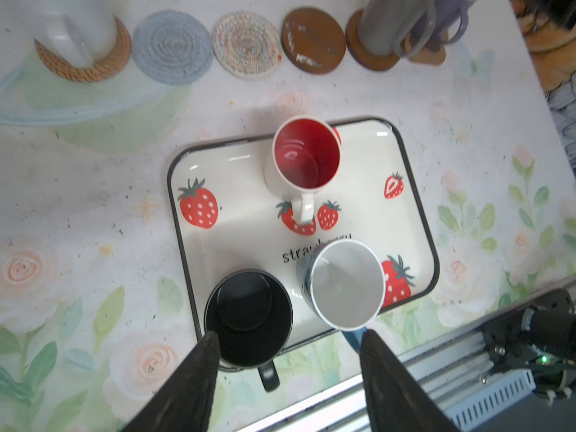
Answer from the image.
Does the TCP fall short of the red-inside cup @ 306,157 after 16cm along its heading? Return a boolean.
True
Robot, how far are your fingertips from the tray @ 239,179?
About 26.8cm.
What side-to-side motion aligns the claw with the red-inside cup @ 306,157?
2.5cm to the right.
